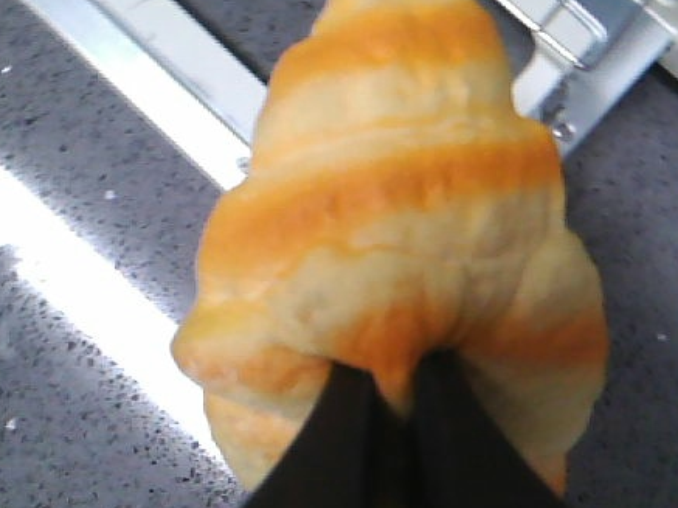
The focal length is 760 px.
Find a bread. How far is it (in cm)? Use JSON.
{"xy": [391, 227], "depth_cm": 11.1}
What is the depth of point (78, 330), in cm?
30.2
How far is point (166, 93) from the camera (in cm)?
28.5
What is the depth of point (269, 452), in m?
0.116
